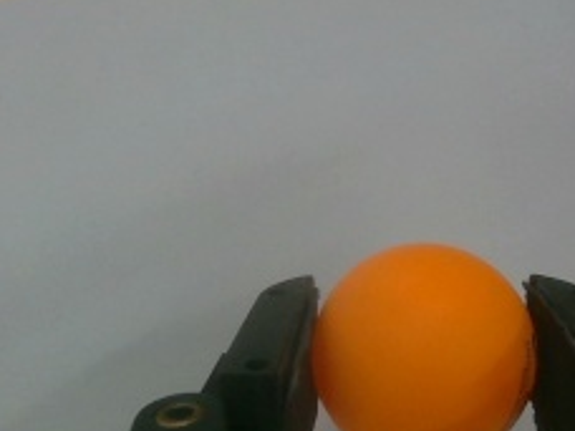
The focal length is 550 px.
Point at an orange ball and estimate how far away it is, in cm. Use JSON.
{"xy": [424, 336], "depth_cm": 7.2}
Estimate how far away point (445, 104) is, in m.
0.23
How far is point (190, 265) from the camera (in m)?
0.16
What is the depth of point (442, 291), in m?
0.07
